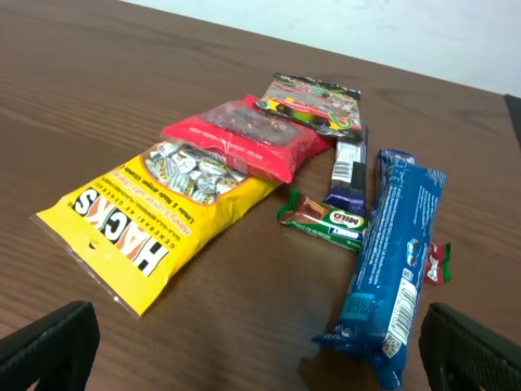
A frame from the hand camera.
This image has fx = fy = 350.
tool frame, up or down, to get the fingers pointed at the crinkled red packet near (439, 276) In gripper coordinates, the vertical direction toward the crinkled red packet near (439, 276) is down.
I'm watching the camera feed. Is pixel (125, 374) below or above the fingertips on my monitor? In the picture, pixel (125, 374) is below the fingertips.
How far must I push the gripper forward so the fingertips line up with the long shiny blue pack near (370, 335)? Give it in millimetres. 74 mm more.
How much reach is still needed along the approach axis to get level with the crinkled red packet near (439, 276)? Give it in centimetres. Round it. 15 cm forward.
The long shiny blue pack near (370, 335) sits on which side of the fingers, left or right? Right, no doubt.
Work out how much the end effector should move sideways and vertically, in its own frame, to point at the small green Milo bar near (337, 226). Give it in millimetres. Move 64 mm to the right and 74 mm down.
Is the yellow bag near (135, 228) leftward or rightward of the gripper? From what I can see, left.
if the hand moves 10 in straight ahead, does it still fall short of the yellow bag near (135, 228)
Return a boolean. false
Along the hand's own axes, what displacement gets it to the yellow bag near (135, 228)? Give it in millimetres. The fingertips will meet the yellow bag near (135, 228) after a gripper-frame move of 84 mm to the left, 56 mm down and 139 mm forward.
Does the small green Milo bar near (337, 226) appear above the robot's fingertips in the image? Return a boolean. True.
